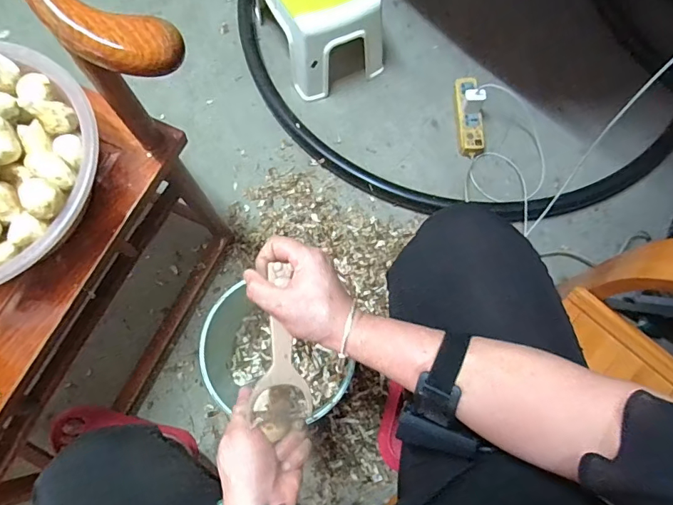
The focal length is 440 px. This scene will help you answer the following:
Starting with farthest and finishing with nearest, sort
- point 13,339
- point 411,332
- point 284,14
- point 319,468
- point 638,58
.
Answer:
point 638,58 → point 284,14 → point 319,468 → point 13,339 → point 411,332

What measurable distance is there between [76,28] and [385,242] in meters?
0.69

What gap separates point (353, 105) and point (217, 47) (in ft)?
1.23

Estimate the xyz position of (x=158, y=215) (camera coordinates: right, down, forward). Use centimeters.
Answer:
(-27.3, -5.6, 68.3)

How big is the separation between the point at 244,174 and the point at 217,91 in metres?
0.24

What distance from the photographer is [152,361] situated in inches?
33.93

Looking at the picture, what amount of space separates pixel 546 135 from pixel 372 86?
425 millimetres

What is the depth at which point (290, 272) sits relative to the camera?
39.3 centimetres

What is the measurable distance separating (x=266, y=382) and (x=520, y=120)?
3.036 feet

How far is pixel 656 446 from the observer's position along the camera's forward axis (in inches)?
10.44

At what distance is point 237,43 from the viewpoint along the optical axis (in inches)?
44.01

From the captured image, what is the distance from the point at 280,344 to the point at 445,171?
0.75 meters

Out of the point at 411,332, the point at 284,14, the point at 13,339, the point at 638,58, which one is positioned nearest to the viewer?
the point at 411,332

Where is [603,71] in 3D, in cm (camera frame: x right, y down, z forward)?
(67.8, -45.6, 112.9)

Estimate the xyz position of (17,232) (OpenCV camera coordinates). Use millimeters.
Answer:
(-331, -20, 462)

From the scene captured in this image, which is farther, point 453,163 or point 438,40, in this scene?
point 438,40

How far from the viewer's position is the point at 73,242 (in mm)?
546

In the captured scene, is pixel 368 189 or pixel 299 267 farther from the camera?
pixel 368 189

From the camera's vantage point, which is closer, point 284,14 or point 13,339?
point 13,339

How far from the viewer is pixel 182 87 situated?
1.09 metres

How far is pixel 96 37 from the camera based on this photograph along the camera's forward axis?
378 mm

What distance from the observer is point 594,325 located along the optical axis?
0.55m

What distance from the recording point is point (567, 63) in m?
1.18
